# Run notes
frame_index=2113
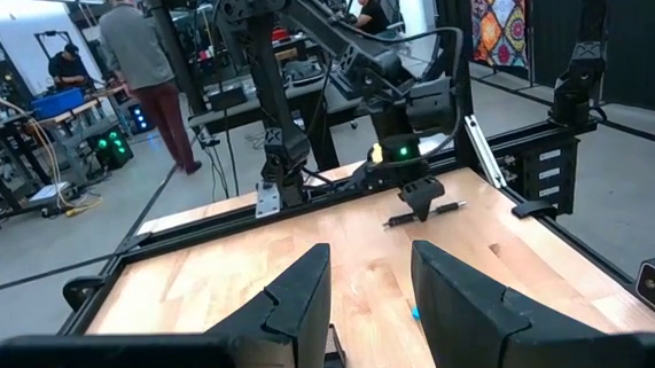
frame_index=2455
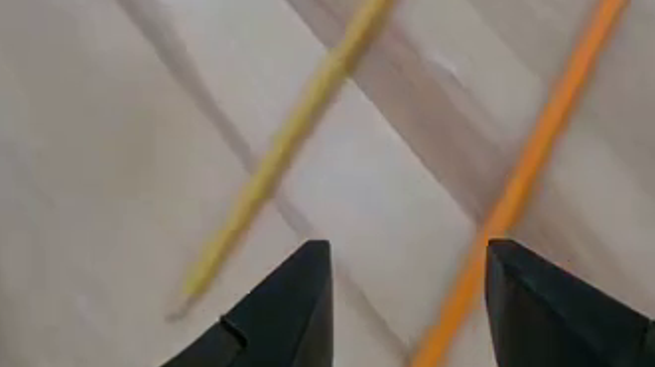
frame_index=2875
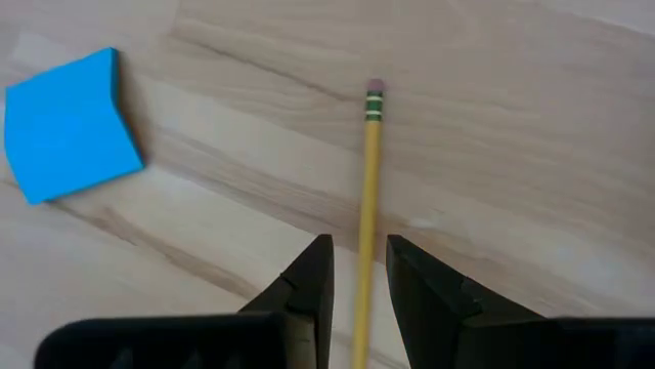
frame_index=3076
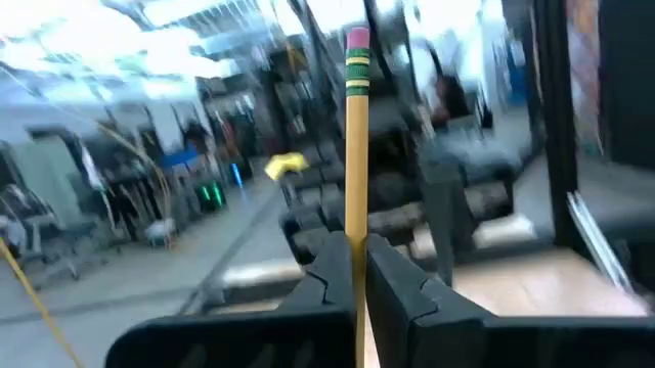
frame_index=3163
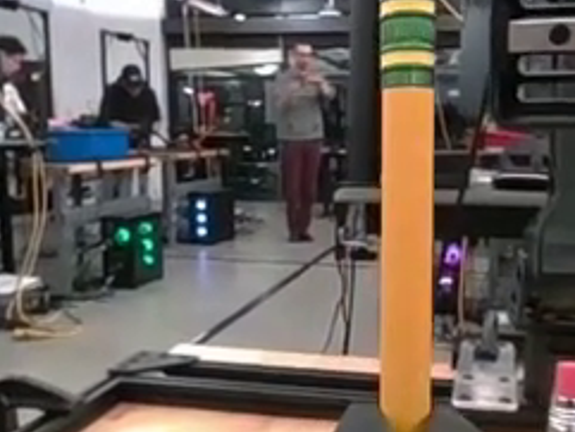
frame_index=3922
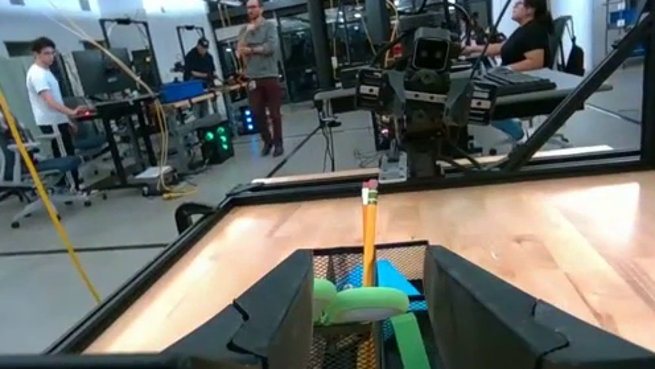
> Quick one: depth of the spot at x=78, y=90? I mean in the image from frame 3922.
I'd say 13.5ft.
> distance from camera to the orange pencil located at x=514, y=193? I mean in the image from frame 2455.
The orange pencil located at x=514, y=193 sits about 0.6ft away.
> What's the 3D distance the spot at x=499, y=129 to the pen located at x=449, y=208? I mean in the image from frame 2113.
About 7.9ft, straight-line.
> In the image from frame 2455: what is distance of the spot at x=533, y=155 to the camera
Maybe 0.6ft.
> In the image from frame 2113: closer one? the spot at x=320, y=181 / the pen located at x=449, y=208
The pen located at x=449, y=208 is nearer.
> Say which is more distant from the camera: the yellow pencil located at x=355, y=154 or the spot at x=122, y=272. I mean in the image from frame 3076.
The farther one is the spot at x=122, y=272.
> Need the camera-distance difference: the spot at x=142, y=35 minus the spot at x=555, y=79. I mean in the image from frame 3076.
About 12.5ft further away.
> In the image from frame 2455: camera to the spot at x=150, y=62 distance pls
The depth is 0.7ft.
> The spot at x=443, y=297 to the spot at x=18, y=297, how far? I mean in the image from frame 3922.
Looks like 10.1ft.
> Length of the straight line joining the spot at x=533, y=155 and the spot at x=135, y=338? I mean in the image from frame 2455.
0.5ft
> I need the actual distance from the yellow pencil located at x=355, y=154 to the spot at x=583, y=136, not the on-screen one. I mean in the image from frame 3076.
That's roughly 13.2ft.
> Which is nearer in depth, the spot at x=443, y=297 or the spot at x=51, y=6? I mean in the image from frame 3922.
The spot at x=443, y=297.
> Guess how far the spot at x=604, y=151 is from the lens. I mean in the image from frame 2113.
Roughly 7.0ft.
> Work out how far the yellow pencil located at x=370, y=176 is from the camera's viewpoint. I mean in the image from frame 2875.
Estimated at 0.5ft.
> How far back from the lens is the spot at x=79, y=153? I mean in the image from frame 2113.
The camera is 13.7ft from the spot at x=79, y=153.
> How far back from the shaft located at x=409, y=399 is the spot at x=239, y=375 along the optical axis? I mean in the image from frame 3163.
It's 1.9ft farther away.
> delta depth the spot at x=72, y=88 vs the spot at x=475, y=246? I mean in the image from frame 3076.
About 11.6ft.
